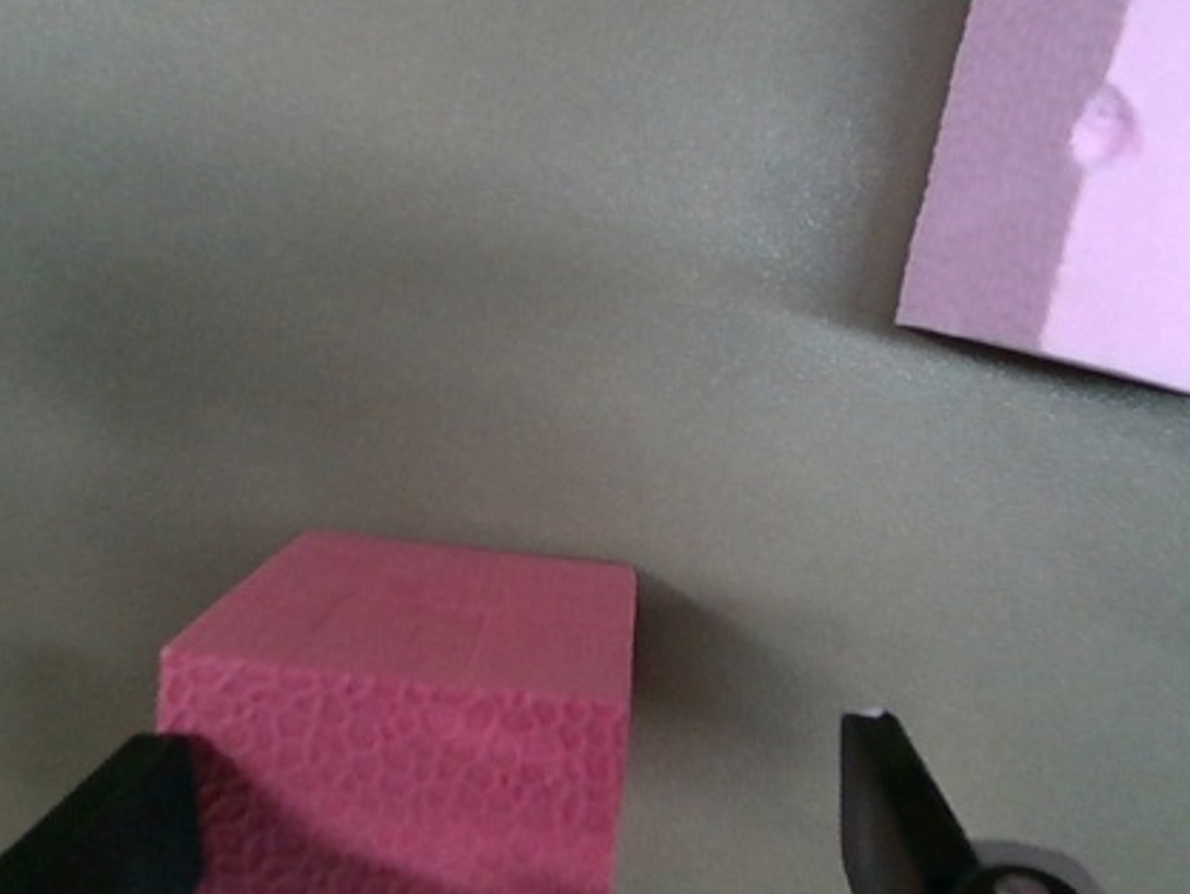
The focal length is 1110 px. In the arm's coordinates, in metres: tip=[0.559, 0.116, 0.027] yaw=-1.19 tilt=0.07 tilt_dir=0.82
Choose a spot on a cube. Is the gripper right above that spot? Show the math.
Cube: at (400, 786)
Spot straight below the gripper: (518, 732)
Error right in the picture: about -0.013 m
Error up in the picture: about 0.005 m (measured in the arm's xy plane; from this camera angle, the point appears below the landing spot)
Picture right, in the arm's axes = (cos(yaw), sin(yaw)) = (cos(-1.19), sin(-1.19)) = (0.372, -0.928)
Picture up, in the arm's axes = (-sin(yaw), cos(yaw)) = (0.928, 0.372)
Move = error right * picture right + error up * picture up = -0.013 * (0.372, -0.928) + 0.005 * (0.928, 0.372) = (0.000, 0.014) m
Target = tip + move = (0.559, 0.116) + (0.000, 0.014) = (0.559, 0.130) m
Length of the move = sqrt(0.000^2 + 0.014^2) = 0.014 m
Lined up (within 0.02 m)? 0.014 < 0.02, so yes
